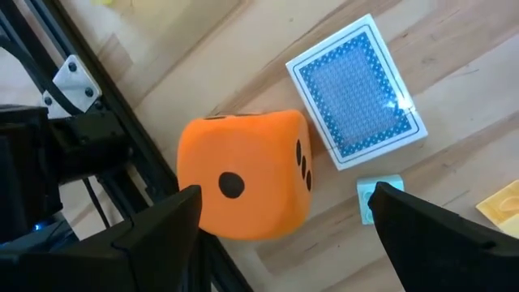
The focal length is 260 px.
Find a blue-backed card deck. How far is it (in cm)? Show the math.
Position in the image: (358, 89)
Endpoints: (327, 38), (384, 153)
Apparent size = √((384 − 327)² + (153 − 38)²) = 128 px
Real size ≈ 9.2 cm
Depth = focal length × real size / apparent size = 260 × 9.2 / 128 = 18.7 cm
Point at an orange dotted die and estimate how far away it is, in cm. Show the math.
Position in the image: (243, 174)
Endpoints: (240, 115), (250, 239)
Apparent size = √((250 − 240)² + (239 − 115)²) = 124 px
Real size ≈ 7.8 cm
Depth = focal length × real size / apparent size = 260 × 7.8 / 124 = 16.4 cm
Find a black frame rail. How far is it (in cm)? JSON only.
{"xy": [144, 144], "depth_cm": 26.3}
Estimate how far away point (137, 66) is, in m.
0.263
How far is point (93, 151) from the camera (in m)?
0.218
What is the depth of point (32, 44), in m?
0.282
